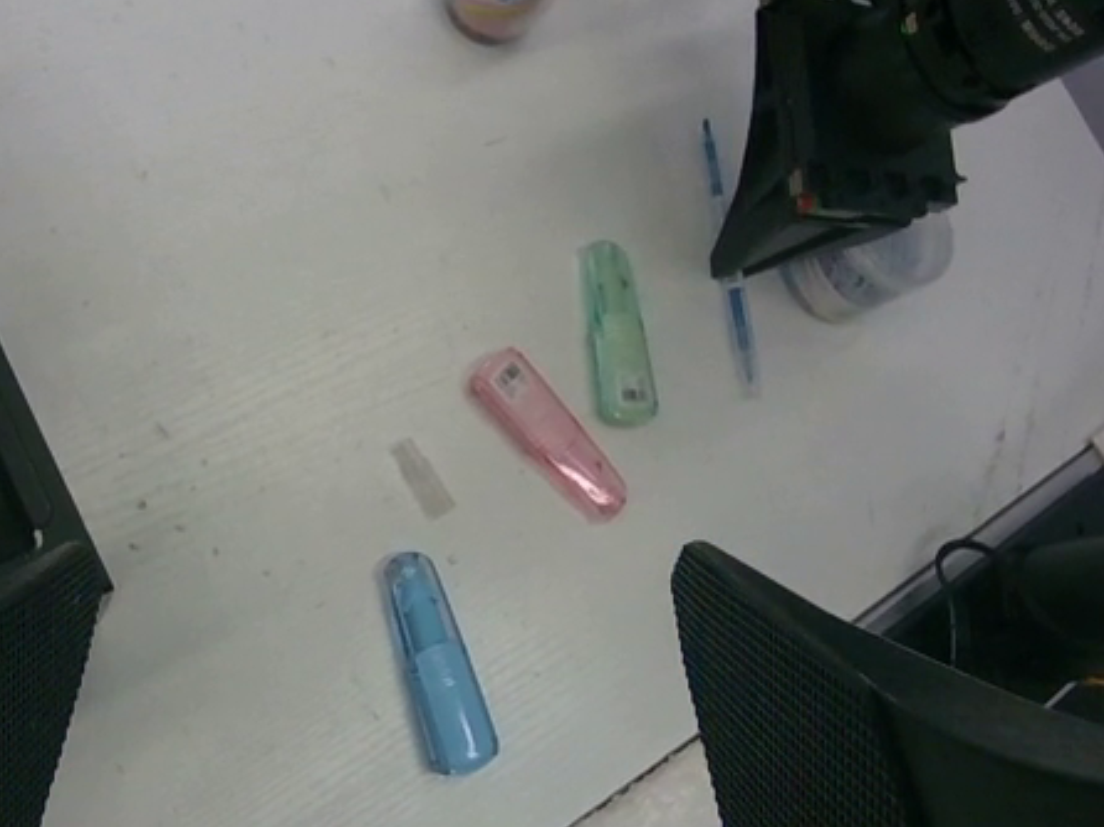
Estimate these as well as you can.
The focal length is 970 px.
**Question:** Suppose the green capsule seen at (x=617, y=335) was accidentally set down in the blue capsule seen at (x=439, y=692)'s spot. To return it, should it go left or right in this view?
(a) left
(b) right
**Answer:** b

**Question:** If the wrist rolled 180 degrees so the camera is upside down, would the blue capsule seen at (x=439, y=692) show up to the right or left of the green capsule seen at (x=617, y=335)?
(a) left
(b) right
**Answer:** b

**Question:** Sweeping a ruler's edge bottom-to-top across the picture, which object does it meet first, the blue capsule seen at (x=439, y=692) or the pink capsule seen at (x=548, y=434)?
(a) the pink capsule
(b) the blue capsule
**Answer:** b

